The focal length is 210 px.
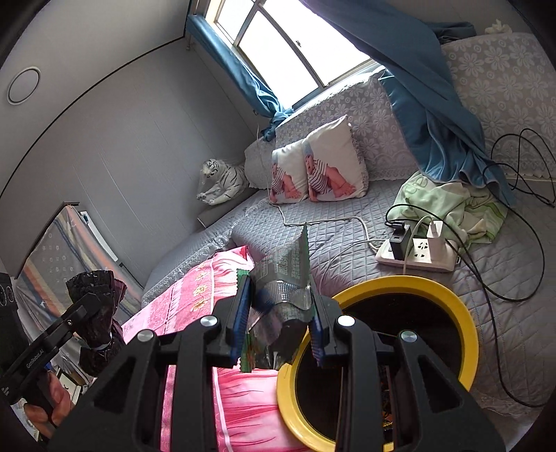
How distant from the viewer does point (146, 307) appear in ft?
2.335

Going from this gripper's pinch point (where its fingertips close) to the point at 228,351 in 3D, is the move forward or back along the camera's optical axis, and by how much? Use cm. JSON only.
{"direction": "back", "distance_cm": 6.4}

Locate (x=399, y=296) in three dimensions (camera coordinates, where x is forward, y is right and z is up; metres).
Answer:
(0.282, 0.189, -0.109)

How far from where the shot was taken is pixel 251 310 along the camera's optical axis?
108 millimetres

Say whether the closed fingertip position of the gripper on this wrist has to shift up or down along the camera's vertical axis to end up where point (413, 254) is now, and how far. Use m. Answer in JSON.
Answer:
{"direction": "down", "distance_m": 0.027}

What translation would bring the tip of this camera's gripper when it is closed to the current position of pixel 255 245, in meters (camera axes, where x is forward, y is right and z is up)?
(0.905, -0.109, -0.058)

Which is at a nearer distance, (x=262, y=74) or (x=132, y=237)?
(x=262, y=74)

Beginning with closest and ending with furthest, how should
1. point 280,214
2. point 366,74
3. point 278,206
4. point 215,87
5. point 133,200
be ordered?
point 366,74 → point 280,214 → point 278,206 → point 133,200 → point 215,87

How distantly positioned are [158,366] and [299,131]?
146.6 cm

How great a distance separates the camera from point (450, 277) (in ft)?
1.014

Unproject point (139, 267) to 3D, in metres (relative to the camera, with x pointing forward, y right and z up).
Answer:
(2.184, -1.696, -0.510)

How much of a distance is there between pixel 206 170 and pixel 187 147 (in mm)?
533

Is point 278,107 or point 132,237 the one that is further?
point 132,237

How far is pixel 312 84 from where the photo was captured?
4.975ft

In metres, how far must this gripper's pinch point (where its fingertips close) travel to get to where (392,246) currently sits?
0.372

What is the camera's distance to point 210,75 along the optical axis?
228.0cm

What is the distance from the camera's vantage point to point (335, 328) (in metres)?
0.073

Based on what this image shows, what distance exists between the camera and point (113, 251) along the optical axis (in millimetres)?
2014

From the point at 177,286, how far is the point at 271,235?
49.5 centimetres

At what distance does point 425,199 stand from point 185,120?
2.667 metres

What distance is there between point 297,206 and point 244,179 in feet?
4.403

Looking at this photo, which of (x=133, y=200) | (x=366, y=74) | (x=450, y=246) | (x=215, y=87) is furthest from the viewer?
(x=215, y=87)

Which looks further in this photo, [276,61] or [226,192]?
[226,192]

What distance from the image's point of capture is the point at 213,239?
5.354 feet

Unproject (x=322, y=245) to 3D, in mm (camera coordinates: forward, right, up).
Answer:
(722, 152, -69)

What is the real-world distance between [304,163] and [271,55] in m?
1.321

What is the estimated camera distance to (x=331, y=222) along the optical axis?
0.822m
